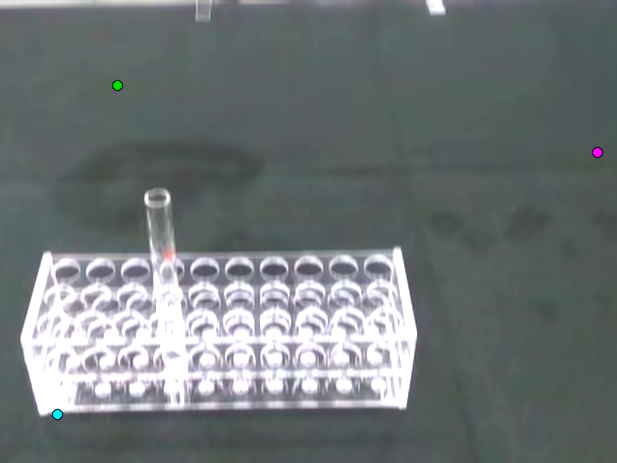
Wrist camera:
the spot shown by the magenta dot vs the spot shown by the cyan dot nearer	The spot shown by the cyan dot.
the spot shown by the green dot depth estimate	35.9 in.
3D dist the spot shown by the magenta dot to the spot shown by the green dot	18.7 in.
